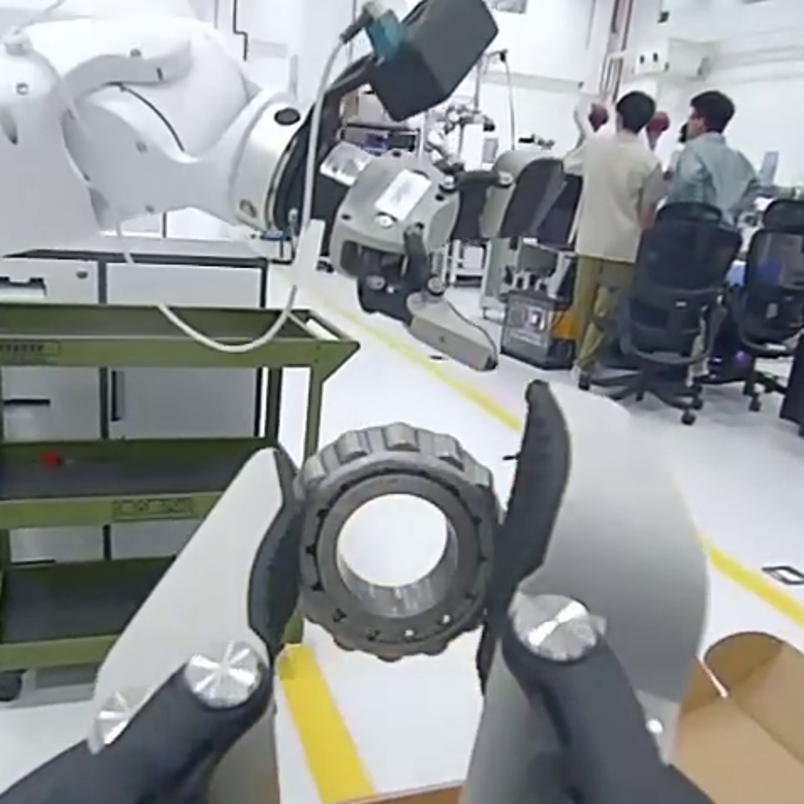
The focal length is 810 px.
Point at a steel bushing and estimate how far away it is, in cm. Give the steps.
Location: (368, 466)
Endpoints: (397, 425), (400, 658)
Apparent size = √((400 − 397)² + (658 − 425)²) = 233 px
Real size ≈ 3.6 cm
Depth = focal length × real size / apparent size = 810 × 3.6 / 233 = 12.5 cm
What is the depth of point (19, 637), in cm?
158.3
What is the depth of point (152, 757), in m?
0.08
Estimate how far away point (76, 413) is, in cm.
176.3
